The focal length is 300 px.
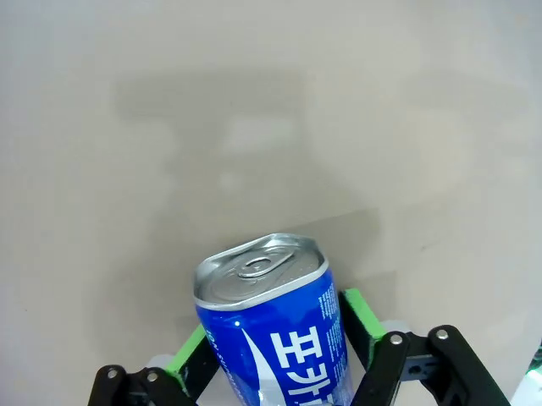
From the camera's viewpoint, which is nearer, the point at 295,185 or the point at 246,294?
the point at 246,294

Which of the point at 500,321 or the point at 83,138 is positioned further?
the point at 500,321

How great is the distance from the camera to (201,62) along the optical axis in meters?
0.114

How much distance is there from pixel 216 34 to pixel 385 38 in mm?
77

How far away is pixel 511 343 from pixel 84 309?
317 mm

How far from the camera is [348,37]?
4.65 inches

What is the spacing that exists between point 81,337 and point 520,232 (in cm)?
28.2

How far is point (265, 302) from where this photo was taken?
102 mm

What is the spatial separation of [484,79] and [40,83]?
0.231m

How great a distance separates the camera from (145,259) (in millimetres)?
133

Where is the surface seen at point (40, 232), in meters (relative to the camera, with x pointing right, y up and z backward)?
(-0.120, -0.006, -0.122)

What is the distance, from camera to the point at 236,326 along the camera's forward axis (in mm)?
101

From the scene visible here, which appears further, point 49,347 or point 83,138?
point 49,347

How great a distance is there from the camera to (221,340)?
4.12 inches

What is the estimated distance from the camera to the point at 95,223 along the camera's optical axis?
0.125m

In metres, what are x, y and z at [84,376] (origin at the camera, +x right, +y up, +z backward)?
(-0.121, -0.098, -0.146)

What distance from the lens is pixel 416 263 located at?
15.3 cm

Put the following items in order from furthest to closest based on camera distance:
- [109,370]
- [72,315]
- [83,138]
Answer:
[72,315]
[83,138]
[109,370]

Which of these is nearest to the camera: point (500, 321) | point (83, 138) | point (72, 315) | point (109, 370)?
point (109, 370)

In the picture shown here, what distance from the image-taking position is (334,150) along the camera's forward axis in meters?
0.131

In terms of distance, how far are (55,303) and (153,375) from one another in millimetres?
90

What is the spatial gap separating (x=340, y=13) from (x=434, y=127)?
0.071 meters

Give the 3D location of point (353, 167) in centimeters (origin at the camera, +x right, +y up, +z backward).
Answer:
(3.5, 2.4, -13.5)
